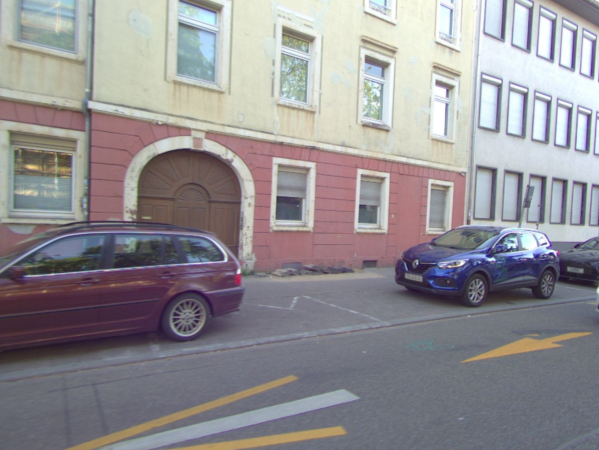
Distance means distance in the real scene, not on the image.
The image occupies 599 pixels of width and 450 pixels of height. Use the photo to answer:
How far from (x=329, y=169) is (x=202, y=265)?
6991mm

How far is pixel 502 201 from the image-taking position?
16788mm

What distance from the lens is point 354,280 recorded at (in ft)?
32.3

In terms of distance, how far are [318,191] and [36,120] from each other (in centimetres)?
696

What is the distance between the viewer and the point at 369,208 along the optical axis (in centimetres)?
1323

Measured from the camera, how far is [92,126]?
8045 millimetres

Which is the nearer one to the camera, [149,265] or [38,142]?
[149,265]

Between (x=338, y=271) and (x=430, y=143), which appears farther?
(x=430, y=143)

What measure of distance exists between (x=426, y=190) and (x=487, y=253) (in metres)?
5.97

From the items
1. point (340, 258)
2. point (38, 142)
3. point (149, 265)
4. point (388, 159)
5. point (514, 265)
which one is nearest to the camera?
point (149, 265)

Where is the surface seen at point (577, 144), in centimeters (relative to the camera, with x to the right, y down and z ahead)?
(1376, -383, 1969)

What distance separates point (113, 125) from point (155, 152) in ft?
3.36

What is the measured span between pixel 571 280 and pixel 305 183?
8852 millimetres

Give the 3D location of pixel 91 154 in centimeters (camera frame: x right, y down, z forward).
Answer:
(-435, -140, 801)

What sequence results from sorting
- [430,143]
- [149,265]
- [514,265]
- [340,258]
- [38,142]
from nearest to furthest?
1. [149,265]
2. [38,142]
3. [514,265]
4. [340,258]
5. [430,143]

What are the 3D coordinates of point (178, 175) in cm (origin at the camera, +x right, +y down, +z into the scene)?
(-288, -113, 920)

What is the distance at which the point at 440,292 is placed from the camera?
8.92 meters

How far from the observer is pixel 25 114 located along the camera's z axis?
7.46 metres

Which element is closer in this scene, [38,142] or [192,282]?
[192,282]

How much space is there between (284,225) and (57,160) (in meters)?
7.23

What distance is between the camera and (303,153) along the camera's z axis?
35.9 feet

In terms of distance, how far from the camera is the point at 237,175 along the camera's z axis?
999cm

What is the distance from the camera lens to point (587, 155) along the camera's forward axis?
20001 millimetres
